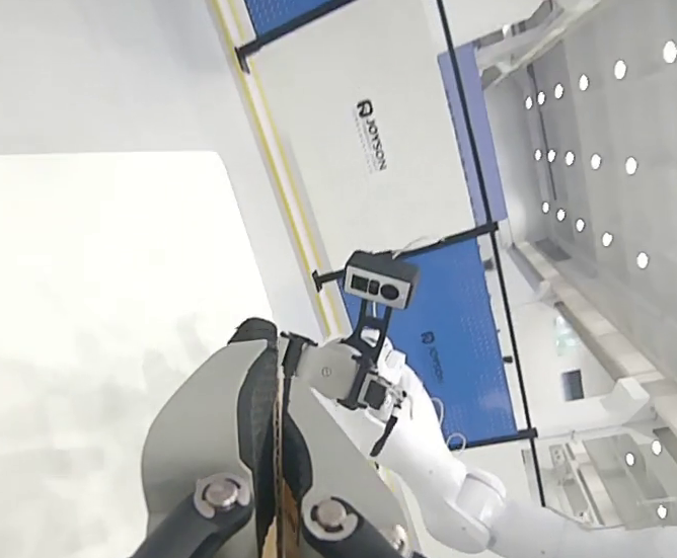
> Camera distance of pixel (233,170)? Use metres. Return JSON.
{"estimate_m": 2.64}
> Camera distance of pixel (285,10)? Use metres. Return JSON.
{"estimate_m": 3.11}
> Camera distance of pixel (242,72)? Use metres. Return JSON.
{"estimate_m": 3.19}
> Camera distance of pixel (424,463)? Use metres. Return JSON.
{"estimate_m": 0.60}
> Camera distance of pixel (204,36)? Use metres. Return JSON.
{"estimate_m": 2.74}
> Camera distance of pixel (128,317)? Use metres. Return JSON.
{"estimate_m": 0.45}
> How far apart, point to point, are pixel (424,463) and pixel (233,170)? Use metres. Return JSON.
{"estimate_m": 2.28}
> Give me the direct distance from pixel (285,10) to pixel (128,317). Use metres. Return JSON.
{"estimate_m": 3.08}
